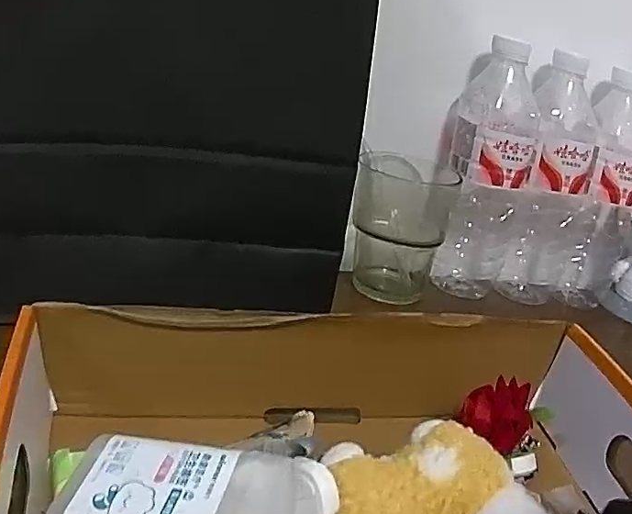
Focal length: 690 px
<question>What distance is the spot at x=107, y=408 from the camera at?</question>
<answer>Looks like 37.0cm.</answer>
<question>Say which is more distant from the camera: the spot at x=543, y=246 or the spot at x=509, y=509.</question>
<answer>That's the spot at x=543, y=246.</answer>
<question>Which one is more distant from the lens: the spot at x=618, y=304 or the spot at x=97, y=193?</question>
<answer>The spot at x=618, y=304 is deeper.</answer>
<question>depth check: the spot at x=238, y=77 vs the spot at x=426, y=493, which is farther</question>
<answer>The farther one is the spot at x=238, y=77.</answer>
